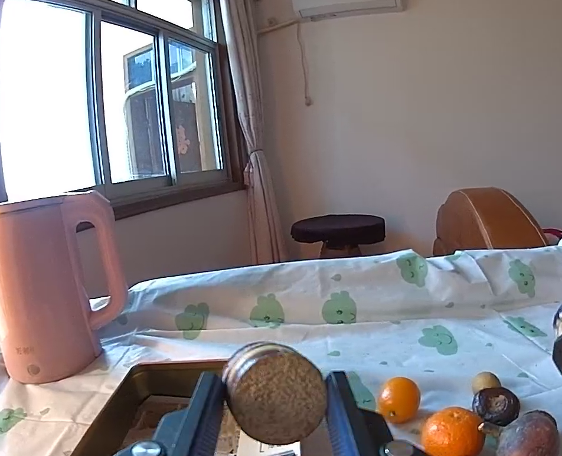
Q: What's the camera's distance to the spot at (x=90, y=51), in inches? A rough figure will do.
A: 52 inches
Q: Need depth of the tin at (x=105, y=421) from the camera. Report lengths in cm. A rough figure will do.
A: 22 centimeters
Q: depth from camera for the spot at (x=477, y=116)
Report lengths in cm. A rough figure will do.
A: 221 centimeters
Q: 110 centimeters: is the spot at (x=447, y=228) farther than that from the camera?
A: Yes
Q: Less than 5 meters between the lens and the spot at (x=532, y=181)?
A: Yes
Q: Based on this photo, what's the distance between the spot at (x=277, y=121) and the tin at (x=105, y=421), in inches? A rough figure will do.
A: 104 inches
